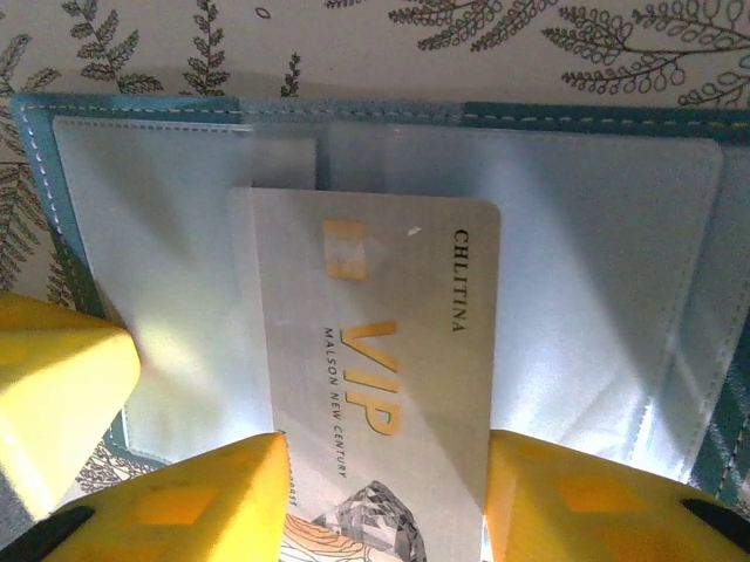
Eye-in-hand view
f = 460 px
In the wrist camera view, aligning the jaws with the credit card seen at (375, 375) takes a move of 0.002 metres left and 0.018 metres up.
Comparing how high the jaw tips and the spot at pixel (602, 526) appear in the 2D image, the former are higher.
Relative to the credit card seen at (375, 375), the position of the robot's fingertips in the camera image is lower.
